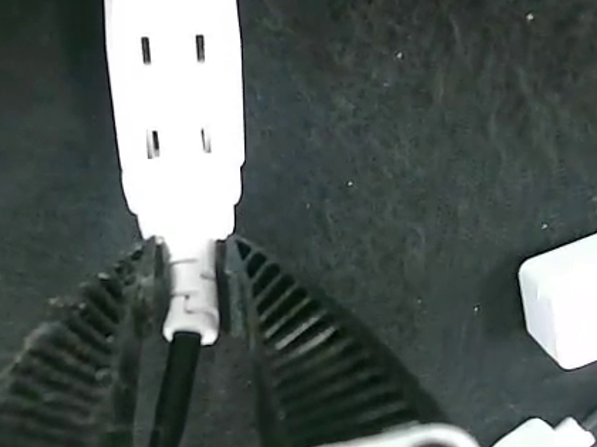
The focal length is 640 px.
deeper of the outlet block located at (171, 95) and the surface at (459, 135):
surface at (459, 135)
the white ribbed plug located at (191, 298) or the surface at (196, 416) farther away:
surface at (196, 416)
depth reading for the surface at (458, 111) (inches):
6.9
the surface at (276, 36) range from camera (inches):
6.2
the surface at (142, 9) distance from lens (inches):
5.1
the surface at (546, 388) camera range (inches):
9.1
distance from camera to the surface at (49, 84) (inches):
6.0
